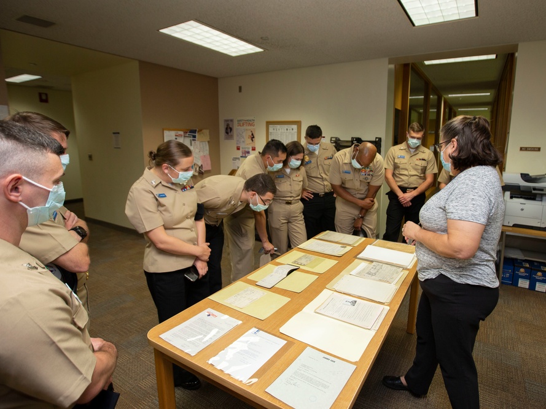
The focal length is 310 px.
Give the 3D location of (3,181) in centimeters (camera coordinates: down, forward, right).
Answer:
(-5, 67, -57)

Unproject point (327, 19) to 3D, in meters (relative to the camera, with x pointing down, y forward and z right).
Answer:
(-1.64, 2.74, 0.48)

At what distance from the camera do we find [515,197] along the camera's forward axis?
3106 millimetres

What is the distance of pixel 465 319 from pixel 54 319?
4.54 feet

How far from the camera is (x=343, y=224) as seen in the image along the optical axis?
3.27 m

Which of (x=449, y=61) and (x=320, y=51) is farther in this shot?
(x=449, y=61)

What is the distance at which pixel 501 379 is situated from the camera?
6.28 feet

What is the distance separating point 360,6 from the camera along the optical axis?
8.07 feet

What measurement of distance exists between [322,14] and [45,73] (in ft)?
16.5

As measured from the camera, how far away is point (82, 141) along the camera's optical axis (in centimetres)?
540

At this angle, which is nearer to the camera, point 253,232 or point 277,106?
point 253,232

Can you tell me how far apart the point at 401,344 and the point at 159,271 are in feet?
5.84

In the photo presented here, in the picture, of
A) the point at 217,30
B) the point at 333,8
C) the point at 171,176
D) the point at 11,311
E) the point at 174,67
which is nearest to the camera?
the point at 11,311

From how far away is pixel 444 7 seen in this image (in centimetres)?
251

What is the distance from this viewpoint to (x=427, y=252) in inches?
52.6

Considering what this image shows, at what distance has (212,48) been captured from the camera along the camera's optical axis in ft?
12.0

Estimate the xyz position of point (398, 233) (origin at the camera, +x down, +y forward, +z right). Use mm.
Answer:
(347, 3712, 1515)

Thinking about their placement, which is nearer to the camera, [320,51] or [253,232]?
[253,232]

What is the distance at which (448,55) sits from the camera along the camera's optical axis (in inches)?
148

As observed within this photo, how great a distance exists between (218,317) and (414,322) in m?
1.74

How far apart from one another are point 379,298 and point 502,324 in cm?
183

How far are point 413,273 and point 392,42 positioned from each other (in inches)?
106

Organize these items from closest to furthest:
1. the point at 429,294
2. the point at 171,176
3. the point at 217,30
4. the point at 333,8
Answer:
the point at 429,294 → the point at 171,176 → the point at 333,8 → the point at 217,30
